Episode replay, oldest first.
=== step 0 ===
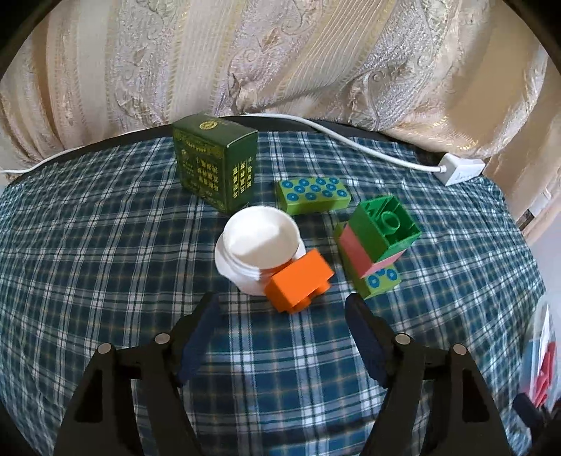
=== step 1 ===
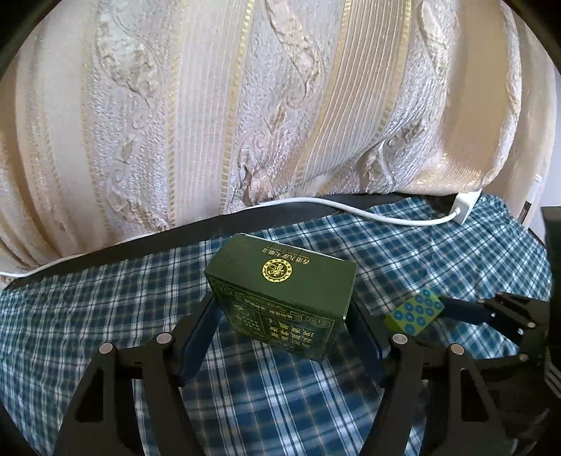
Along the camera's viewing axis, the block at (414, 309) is 146 mm out.
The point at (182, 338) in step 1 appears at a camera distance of 74 mm.
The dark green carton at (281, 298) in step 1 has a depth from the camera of 90 mm.
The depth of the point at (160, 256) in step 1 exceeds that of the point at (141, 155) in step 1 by 41 mm.
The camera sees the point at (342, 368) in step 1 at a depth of 134 mm.
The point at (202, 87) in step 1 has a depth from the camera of 165 mm.
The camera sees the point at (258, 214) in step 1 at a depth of 278 mm.
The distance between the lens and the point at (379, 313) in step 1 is 166 mm.
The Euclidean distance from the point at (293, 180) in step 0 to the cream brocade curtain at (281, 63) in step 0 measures 167 mm.
